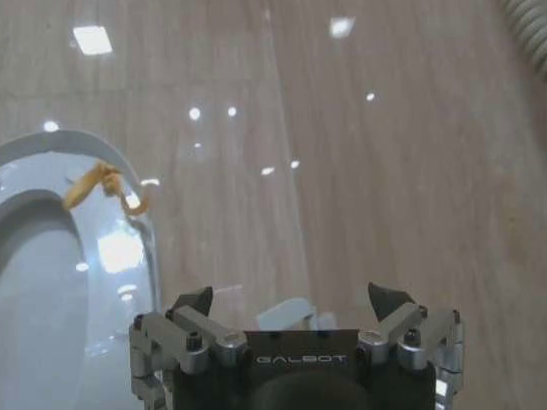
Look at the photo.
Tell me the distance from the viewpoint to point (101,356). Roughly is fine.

377 millimeters

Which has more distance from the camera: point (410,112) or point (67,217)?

point (67,217)

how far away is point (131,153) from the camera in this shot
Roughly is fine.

820 millimeters

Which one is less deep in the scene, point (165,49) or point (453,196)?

point (453,196)

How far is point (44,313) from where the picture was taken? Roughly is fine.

456 millimeters

